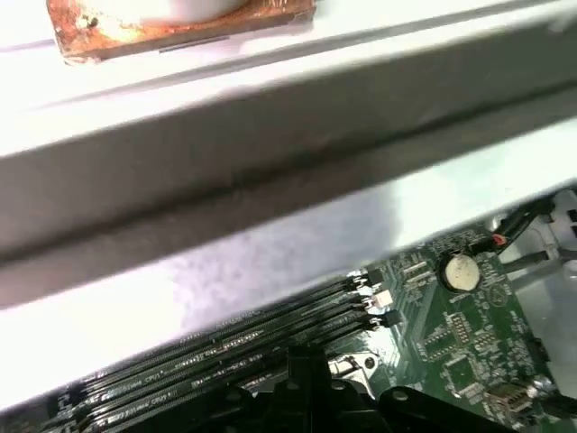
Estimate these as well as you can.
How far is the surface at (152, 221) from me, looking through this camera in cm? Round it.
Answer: Around 3 centimetres.
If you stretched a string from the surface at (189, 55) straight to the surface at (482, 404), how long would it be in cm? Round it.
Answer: I'd say 26 centimetres.
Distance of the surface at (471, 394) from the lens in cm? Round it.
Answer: Its depth is about 18 centimetres.
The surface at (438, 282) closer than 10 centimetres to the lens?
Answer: nope
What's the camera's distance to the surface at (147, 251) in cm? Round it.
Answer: 3 centimetres or so.
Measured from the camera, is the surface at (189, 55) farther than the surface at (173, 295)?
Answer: yep
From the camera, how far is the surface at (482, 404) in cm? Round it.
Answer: The depth is 18 centimetres.
